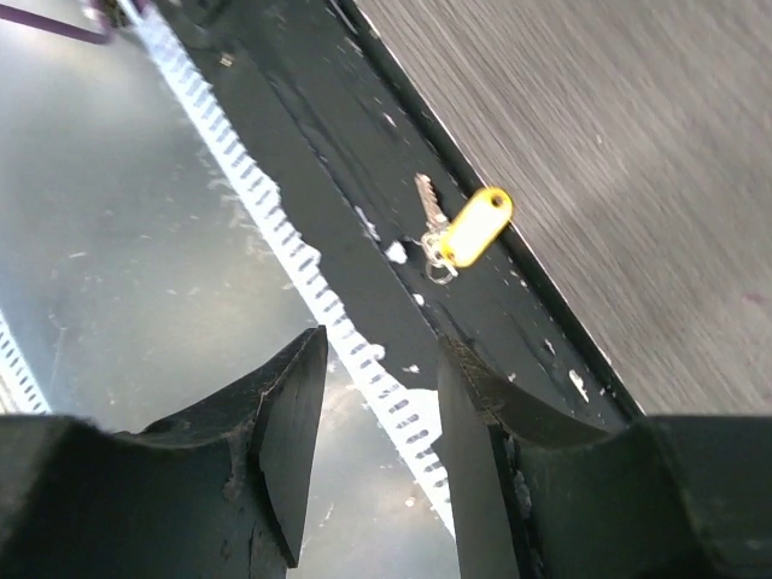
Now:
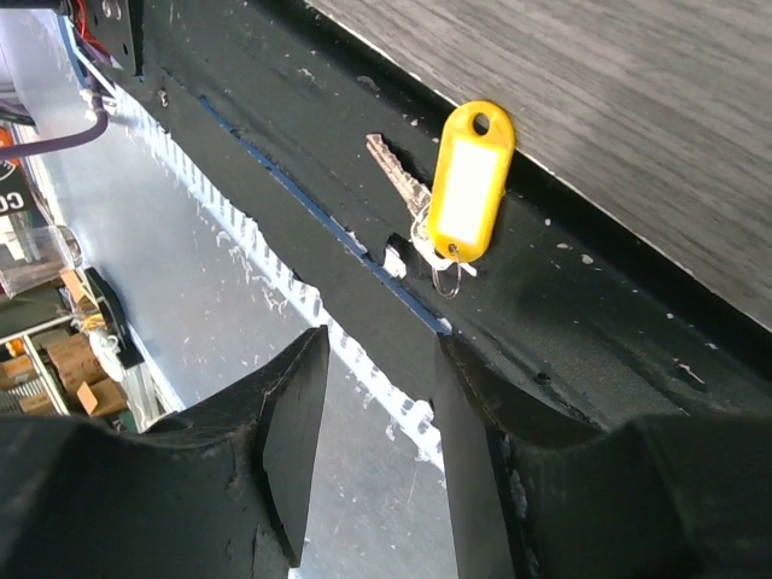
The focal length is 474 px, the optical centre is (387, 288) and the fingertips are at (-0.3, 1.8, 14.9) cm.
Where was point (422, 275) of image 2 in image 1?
[415, 265]
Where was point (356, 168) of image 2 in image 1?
[397, 187]
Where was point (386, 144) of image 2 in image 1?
[430, 184]
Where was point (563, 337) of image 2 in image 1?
[494, 320]
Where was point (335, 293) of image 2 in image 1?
[336, 259]
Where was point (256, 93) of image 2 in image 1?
[332, 106]
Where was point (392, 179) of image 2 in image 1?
[425, 205]
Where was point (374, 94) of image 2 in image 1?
[434, 155]
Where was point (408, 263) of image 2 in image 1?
[408, 256]
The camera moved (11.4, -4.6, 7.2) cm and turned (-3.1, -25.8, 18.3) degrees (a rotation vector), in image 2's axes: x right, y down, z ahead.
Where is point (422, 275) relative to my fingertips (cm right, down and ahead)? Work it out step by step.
In image 1: (415, 265)
Lens distortion: small
With the camera's turn undone = (415, 265) rotated by (3.1, 25.8, -18.3) degrees = (633, 188)
Shift in x = 633 − 422 = 211 px
Pixels from centre = 633 − 387 = 246 px
Depth = (focal length × move right − pixels from centre × move ahead) ÷ shift = (474 × 11.4 − 246 × 7.2) ÷ 211 = (5403.6 − 1771.2) ÷ 211 = 3632.4 ÷ 211 = 17.2 cm
Right of the camera = (x − centre x) × depth ÷ focal length = (422 − 387) × 17.2 ÷ 474 = 1.3 cm
Down from the camera = (y − centre y) × depth ÷ focal length = (275 − 288) × 17.2 ÷ 474 = -0.5 cm
From the fingertips = (right, down, depth) − fingertips = (1.3, -0.5, 17.2) − (-0.3, 1.8, 14.9) = (1.6, -2.3, 2.3) cm
Between the fingers? no
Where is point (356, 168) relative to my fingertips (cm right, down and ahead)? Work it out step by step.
In image 1: (397, 187)
Lens distortion: small
With the camera's turn undone = (397, 187) rotated by (3.1, 25.8, -18.3) degrees = (583, 113)
Shift in x = 583 − 356 = 227 px
Pixels from centre = 583 − 387 = 196 px
Depth = (focal length × move right − pixels from centre × move ahead) ÷ shift = (474 × 11.4 − 196 × 7.2) ÷ 227 = (5403.6 − 1411.2) ÷ 227 = 3992.4 ÷ 227 = 17.6 cm
Right of the camera = (x − centre x) × depth ÷ focal length = (356 − 387) × 17.6 ÷ 474 = -1.2 cm
Down from the camera = (y − centre y) × depth ÷ focal length = (168 − 288) × 17.6 ÷ 474 = -4.5 cm
From the fingertips = (right, down, depth) − fingertips = (-1.2, -4.5, 17.6) − (-0.3, 1.8, 14.9) = (-0.9, -6.3, 2.7) cm
Between the fingers? no
